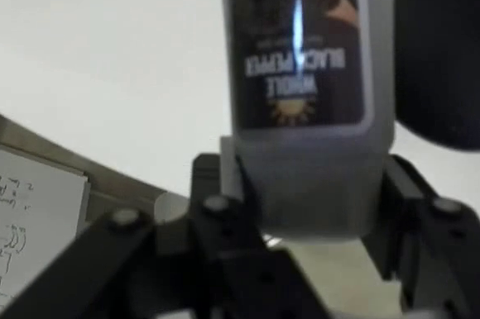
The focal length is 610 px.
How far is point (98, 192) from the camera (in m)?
1.780
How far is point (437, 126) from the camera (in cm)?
26.6
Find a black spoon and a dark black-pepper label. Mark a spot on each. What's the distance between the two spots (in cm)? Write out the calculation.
Black spoon: pixel (478, 49), depth ≈ 24.3 cm
Dark black-pepper label: pixel (295, 8), depth ≈ 12.8 cm
Offset across the image ≈ 9.5 cm
Depth offset = 24.3 - 12.8 = 11.5 cm
Distance = sqrt(offset across the image^2 + depth offset^2) = sqrt(9.5^2 + 11.5^2) = 14.9 cm
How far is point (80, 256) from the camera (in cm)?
10.8
